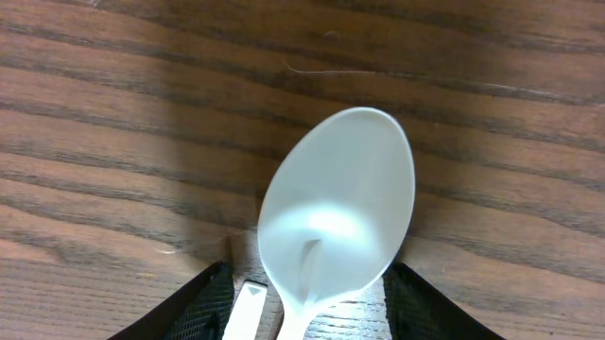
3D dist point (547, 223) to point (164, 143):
113 millimetres
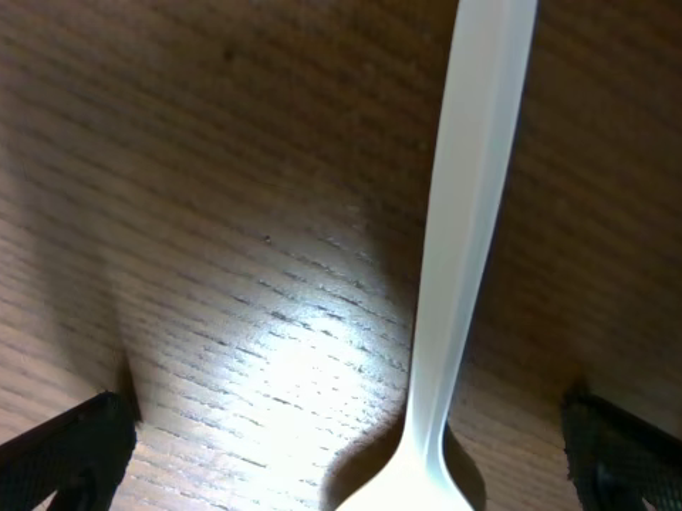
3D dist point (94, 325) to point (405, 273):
61 millimetres
